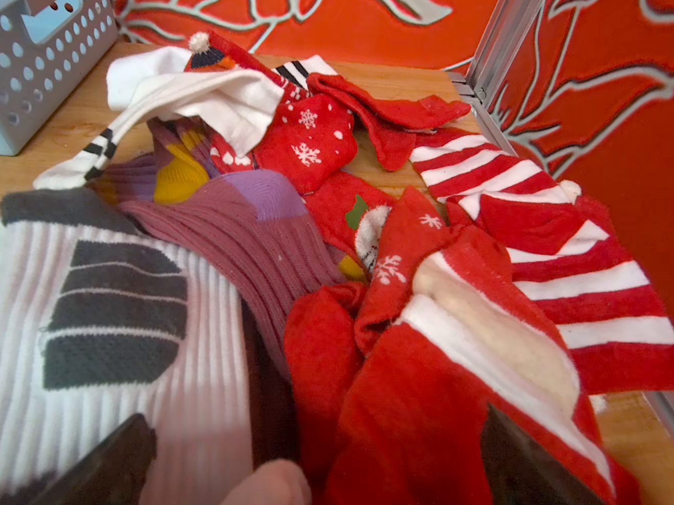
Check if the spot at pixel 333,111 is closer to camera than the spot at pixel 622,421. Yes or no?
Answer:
no
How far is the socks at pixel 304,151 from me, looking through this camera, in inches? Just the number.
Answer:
8.9
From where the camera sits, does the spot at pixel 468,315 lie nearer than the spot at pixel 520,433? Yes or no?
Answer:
no
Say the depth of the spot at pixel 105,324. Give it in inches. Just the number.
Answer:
4.1
